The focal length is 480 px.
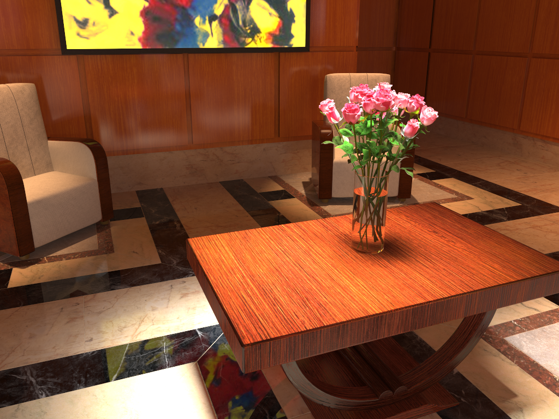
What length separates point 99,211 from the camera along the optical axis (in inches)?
130

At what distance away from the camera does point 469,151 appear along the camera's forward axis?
5.51 m

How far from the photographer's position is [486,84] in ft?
18.3

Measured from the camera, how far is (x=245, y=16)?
395 cm

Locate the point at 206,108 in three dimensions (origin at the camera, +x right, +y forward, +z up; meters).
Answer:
(-0.63, 4.12, 0.69)

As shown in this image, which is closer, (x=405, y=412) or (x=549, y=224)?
(x=405, y=412)

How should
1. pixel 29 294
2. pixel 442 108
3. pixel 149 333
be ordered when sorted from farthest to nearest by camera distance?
pixel 442 108
pixel 29 294
pixel 149 333

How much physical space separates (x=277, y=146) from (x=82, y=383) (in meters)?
2.97

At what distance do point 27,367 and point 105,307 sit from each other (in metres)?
0.47

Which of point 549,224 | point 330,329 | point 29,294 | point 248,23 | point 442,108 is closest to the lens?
point 330,329

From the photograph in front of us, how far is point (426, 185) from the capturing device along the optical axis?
169 inches

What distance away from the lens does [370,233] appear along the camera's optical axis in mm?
1690

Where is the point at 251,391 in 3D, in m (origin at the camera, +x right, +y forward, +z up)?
(-0.10, 1.82, -0.76)

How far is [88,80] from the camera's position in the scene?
3.72 metres

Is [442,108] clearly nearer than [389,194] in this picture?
No

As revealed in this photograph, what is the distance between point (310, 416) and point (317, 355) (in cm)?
28

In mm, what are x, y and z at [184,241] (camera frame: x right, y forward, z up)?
(-616, 3128, -332)

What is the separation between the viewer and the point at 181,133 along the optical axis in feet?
13.5

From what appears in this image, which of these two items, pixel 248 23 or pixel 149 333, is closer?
pixel 149 333

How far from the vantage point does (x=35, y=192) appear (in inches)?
114

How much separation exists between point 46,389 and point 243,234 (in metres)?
0.94

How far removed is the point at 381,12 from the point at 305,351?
6.45 m

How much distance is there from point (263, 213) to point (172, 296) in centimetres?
127
